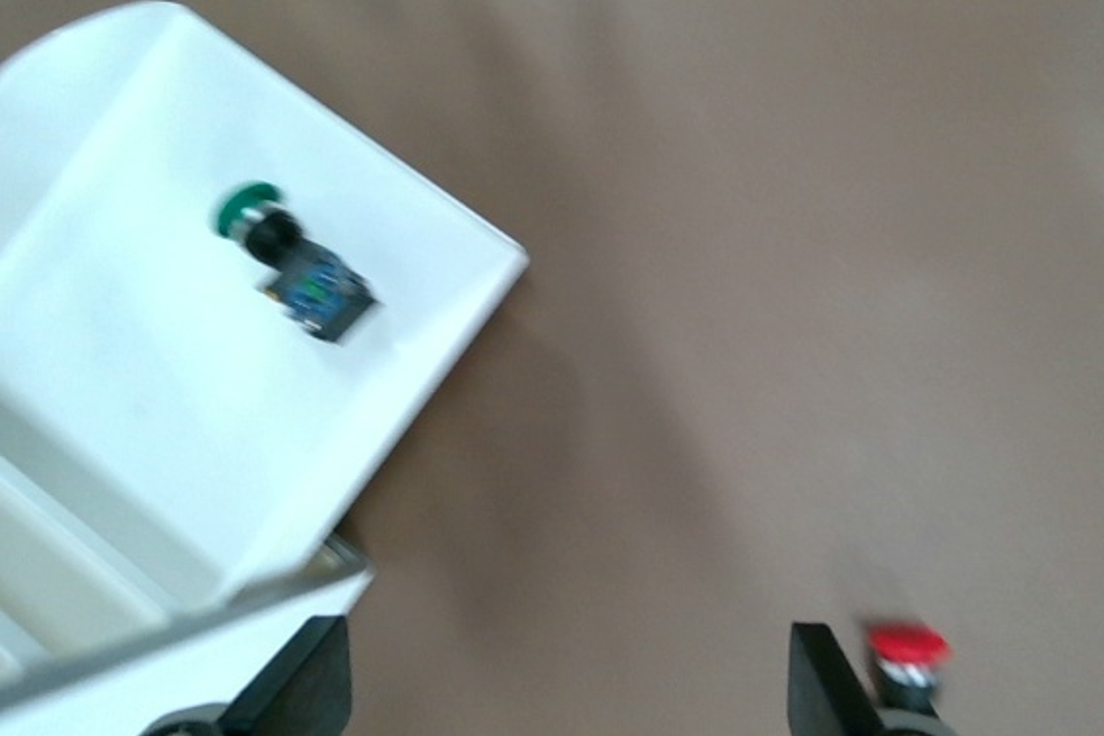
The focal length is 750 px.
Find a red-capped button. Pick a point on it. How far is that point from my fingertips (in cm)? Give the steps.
Where the fingertips would meet: pixel (576, 639), depth ≈ 16.4 cm
Red-capped button: pixel (903, 643), depth ≈ 38.2 cm
Ahead = object depth − fingertip depth = 38.2 − 16.4 = 21.8 cm
Right of the fingertips ≈ 15.3 cm
Down from the fingertips ≈ 8.2 cm
Total distance = √(ahead² + right² + down²) = √(21.8² + 15.3² + 8.2²) = 27.9 cm
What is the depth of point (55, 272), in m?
0.42
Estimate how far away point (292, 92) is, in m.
0.41
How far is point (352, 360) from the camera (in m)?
0.39
